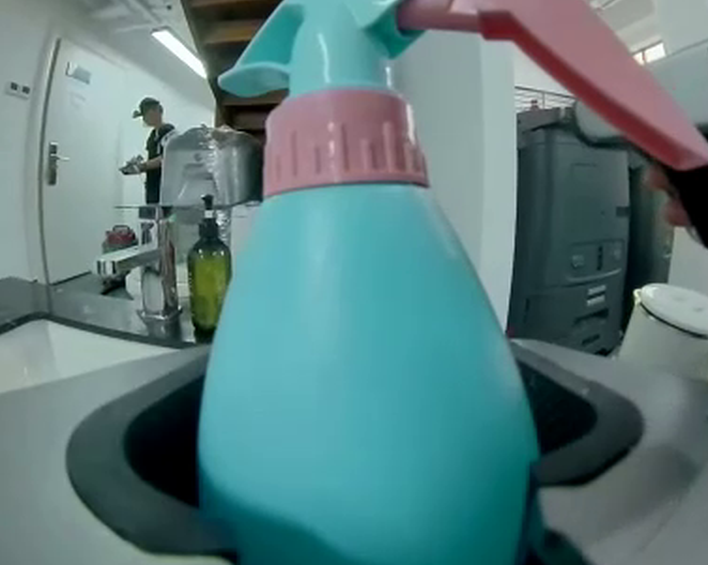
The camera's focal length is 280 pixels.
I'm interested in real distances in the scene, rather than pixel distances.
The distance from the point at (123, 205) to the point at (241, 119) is 157.3cm.
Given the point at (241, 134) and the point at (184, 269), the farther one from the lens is the point at (241, 134).
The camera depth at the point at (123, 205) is 240.7cm.
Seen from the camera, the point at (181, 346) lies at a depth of 35.4cm.
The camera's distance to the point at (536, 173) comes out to 74.1cm.
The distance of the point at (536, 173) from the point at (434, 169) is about 36.0cm.
